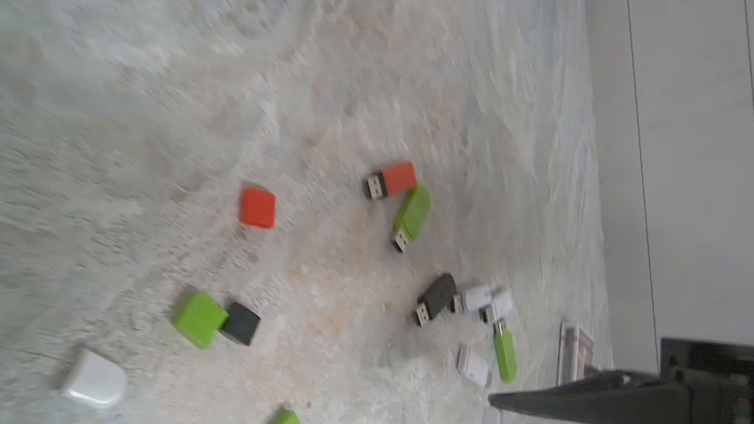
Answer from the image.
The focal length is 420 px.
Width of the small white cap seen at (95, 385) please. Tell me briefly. Close to 19 mm.
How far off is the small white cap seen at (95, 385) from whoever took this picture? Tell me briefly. Depth: 152 mm.
